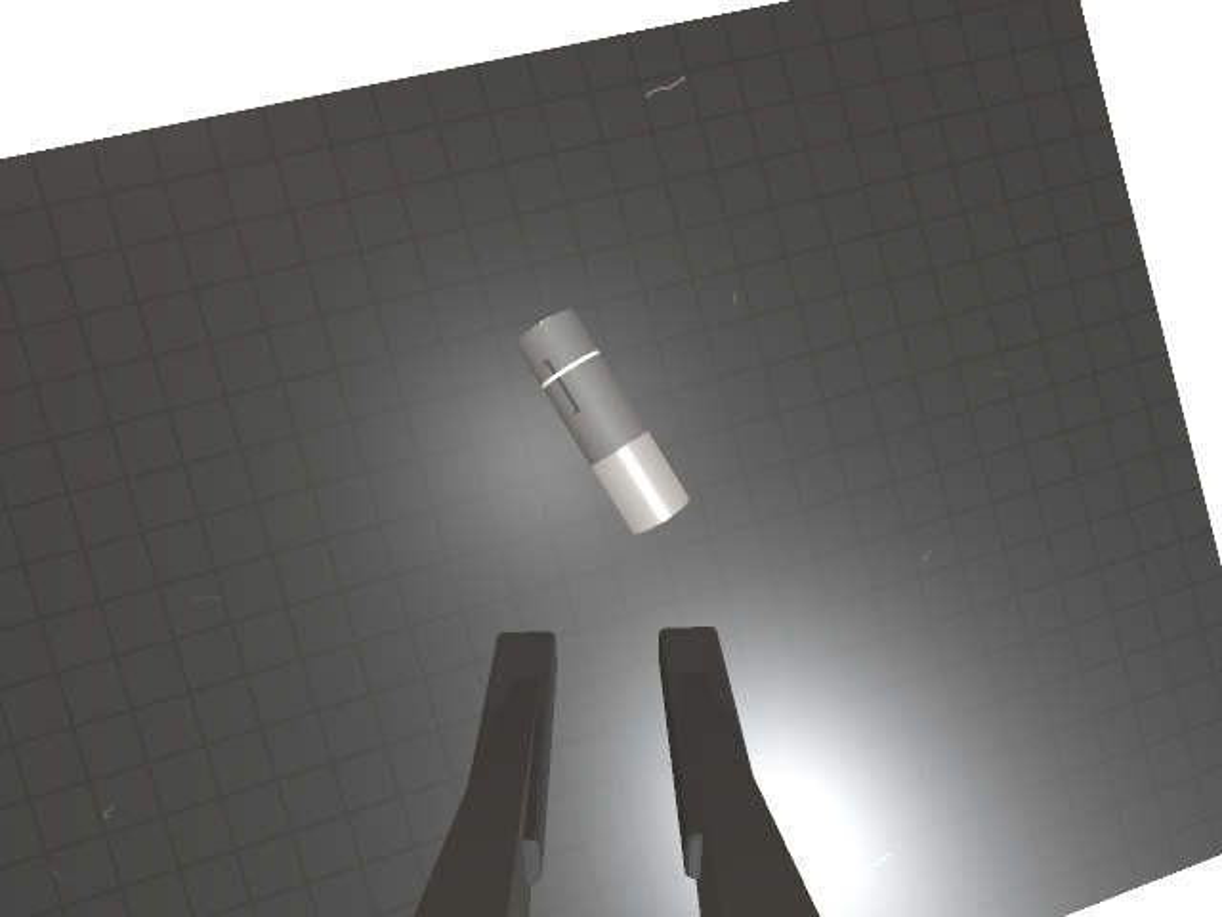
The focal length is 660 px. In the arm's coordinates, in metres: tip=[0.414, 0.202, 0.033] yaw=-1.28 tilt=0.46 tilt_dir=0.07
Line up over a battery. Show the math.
Battery: pixel (602, 421)
Where the gripper would land: (576, 568)
Offset right in the image ≈ 0.008 m
Offset up in the image ≈ 0.047 m
Image right, in the arm's axes = (cos(yaw), sin(yaw)) = (cos(-1.28), sin(-1.28)) = (0.287, -0.958)
Image up, in the arm's axes = (-sin(yaw), cos(yaw)) = (0.958, 0.287)
Move = offset right · image right + offset up · image up = 0.008 · (0.287, -0.958) + 0.047 · (0.958, 0.287) = (0.047, 0.006) m
Goal = tip + move = (0.414, 0.202) + (0.047, 0.006) = (0.461, 0.208) m
Distance to move = √(0.047² + 0.006²) = 0.047 m
Already lined up (within 0.02 m)? 0.047 ≥ 0.02, so no
